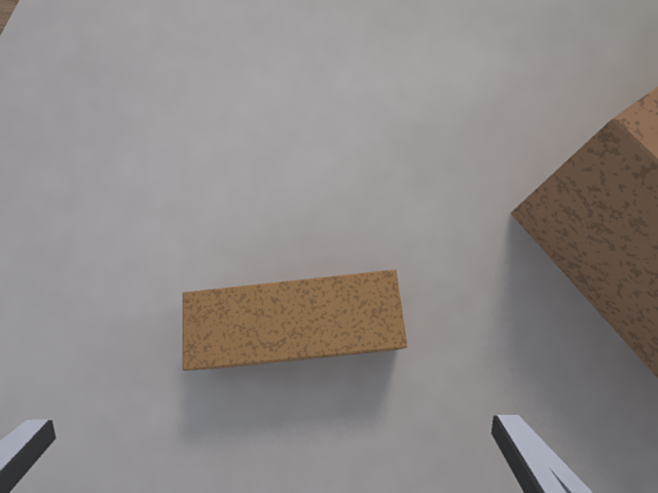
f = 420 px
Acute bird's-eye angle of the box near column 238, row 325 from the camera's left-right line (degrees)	6
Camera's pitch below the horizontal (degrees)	74
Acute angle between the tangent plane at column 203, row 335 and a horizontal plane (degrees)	0
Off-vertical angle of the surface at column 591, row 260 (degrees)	0
